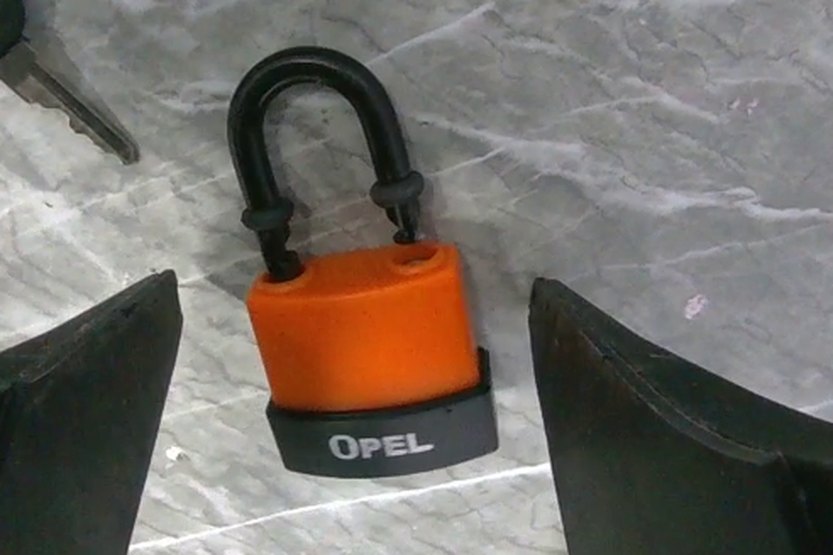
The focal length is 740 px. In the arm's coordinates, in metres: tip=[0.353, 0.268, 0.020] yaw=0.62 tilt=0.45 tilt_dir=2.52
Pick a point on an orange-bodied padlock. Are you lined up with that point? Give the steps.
Orange-bodied padlock: at (378, 368)
Where the gripper would land: (350, 291)
Gap right in the image ≈ 0.009 m
Gap up in the image ≈ -0.009 m
Image right, in the arm's axes = (cos(yaw), sin(yaw)) = (cos(0.62), sin(0.62)) = (0.814, 0.581)
Image up, in the arm's axes = (-sin(yaw), cos(yaw)) = (-0.581, 0.814)
Move = gap right × image right + gap up × image up = 0.009 × (0.814, 0.581) + (-0.009) × (-0.581, 0.814) = (0.013, -0.002) m
New position = tip + move = (0.353, 0.268) + (0.013, -0.002) = (0.366, 0.266) m
Distance to move = √(0.013² + (-0.002)²) = 0.013 m
Lined up (within 0.02 m)? 0.013 < 0.02, so yes
